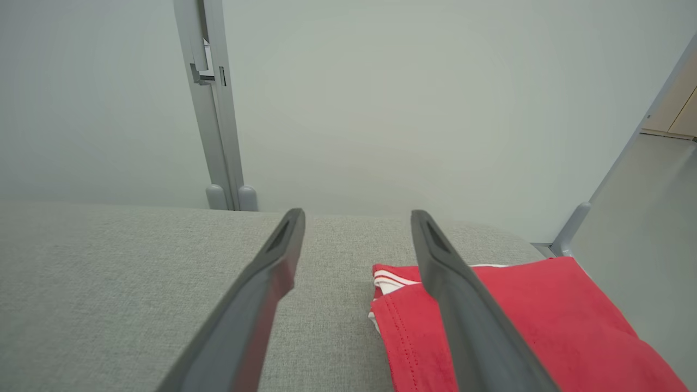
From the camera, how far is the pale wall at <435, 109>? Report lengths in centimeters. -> 58.4 cm from the camera.
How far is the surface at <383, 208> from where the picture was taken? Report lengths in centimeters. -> Looks like 71.0 cm.
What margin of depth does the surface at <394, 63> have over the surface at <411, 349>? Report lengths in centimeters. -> The surface at <394, 63> sits 35.9 cm further back.
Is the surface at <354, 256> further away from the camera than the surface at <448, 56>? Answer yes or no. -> no
